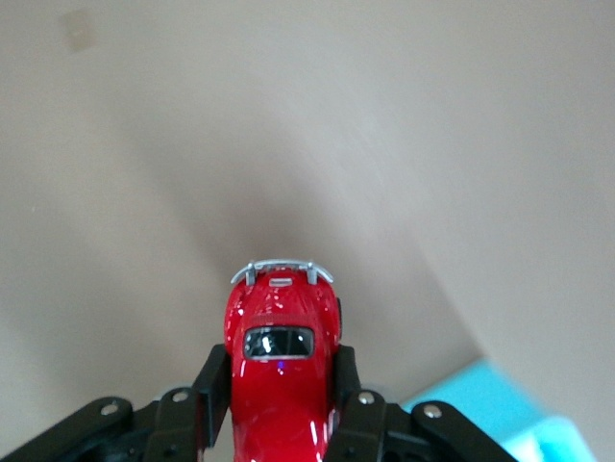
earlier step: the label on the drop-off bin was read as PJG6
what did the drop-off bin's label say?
it said PJG6
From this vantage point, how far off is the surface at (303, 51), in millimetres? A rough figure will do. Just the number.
297
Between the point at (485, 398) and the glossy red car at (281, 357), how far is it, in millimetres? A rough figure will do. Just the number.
233
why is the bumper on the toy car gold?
the bumper isn't gold, it's silver.
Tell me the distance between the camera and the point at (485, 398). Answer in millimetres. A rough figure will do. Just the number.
286
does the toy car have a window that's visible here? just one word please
yes
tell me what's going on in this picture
a shiny red toy car is held between two black gripper fingers, over a plain pale grey surface with soft shadows on it. something bright blue pokes in at the lower right, and there's a small faint tan patch near the top left.
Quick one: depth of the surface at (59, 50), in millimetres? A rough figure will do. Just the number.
298
